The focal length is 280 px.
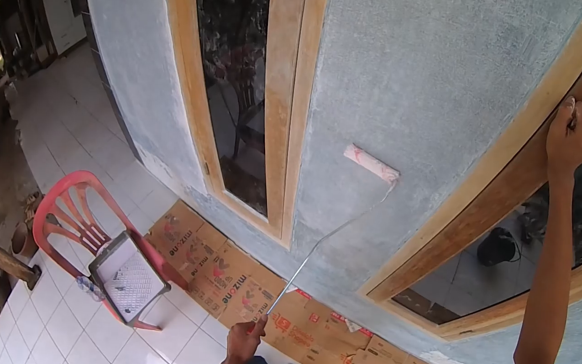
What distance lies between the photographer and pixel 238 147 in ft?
6.36

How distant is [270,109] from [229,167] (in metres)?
1.61

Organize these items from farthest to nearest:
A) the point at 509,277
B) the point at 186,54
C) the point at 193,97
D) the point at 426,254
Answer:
the point at 509,277, the point at 193,97, the point at 186,54, the point at 426,254

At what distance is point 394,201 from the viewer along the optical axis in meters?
0.59

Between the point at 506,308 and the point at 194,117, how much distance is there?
1142 millimetres

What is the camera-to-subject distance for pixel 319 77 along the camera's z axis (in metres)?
0.50

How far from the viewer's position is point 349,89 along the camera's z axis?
47.5 cm

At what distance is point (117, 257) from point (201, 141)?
0.74 m

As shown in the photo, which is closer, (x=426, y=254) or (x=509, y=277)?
(x=426, y=254)

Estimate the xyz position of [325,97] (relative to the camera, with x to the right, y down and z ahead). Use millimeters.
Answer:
(64, -164, 524)

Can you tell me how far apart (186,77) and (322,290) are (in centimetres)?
112.4

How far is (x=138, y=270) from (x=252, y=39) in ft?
3.65

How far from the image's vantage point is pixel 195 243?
66.09 inches

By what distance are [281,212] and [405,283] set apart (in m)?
0.49

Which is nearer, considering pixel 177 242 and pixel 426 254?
pixel 426 254

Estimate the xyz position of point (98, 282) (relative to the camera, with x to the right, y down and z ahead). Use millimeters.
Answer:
(-940, 441, 1042)

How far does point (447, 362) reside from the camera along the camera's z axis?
1117 mm

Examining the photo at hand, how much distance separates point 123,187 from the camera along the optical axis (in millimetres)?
1941

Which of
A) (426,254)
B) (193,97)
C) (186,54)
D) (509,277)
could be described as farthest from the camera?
(509,277)

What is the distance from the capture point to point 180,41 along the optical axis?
0.68 metres

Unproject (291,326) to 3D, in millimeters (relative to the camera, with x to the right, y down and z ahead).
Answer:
(-18, 800, 1420)

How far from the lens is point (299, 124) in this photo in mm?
629

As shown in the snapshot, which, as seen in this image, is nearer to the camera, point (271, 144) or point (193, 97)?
point (271, 144)
